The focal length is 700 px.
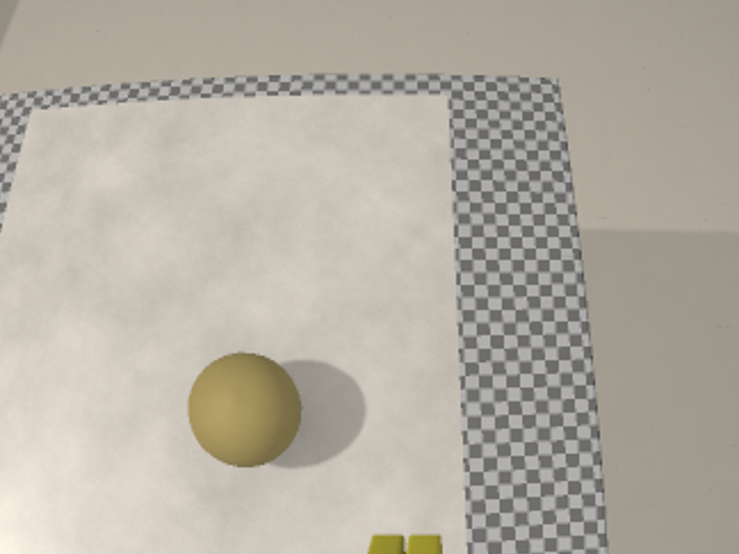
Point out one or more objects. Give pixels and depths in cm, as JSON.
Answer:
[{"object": "ball", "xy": [245, 409], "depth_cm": 36.4}]

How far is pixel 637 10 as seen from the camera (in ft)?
5.40

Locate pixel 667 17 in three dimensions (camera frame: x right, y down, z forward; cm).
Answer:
(77.5, -70.0, 164.0)

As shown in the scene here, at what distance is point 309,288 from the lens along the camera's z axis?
1.504 ft

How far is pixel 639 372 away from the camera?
1.30m

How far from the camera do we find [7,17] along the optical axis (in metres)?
1.70

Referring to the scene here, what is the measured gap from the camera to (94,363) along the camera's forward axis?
44.3 cm

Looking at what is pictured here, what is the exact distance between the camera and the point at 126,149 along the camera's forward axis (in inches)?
19.77

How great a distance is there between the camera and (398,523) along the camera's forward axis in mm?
402

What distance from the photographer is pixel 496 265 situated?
18.16 inches
